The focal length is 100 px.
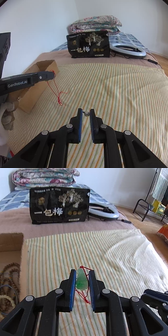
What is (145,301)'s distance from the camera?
0.13 metres

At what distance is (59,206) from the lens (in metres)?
0.33

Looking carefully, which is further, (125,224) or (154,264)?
(125,224)

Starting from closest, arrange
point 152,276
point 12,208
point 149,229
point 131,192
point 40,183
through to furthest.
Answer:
point 152,276, point 12,208, point 40,183, point 149,229, point 131,192

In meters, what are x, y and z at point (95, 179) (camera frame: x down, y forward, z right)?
(-1.206, 1.278, 0.196)

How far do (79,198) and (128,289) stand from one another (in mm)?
357

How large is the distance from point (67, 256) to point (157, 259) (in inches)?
15.42

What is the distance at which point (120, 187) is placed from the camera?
1452mm

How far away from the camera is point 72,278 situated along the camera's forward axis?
0.10m

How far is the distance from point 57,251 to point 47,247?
3.5cm

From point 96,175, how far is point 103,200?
0.92 meters

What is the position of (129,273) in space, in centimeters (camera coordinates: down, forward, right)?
(6.7, 27.0, 14.2)

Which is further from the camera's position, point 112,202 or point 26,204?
point 112,202

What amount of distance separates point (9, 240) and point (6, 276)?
3.88 inches

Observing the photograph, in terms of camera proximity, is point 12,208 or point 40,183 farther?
point 40,183

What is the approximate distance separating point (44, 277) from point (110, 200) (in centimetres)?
190.0

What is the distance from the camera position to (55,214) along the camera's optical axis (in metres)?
0.34

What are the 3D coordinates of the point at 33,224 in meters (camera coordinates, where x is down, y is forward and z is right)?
(-0.108, 0.338, -0.201)

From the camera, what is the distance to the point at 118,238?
377 millimetres

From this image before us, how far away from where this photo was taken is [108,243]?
338 mm

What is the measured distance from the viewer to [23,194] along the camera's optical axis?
616 mm

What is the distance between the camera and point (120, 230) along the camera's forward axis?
420 mm

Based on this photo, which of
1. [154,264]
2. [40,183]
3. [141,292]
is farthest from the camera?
[40,183]
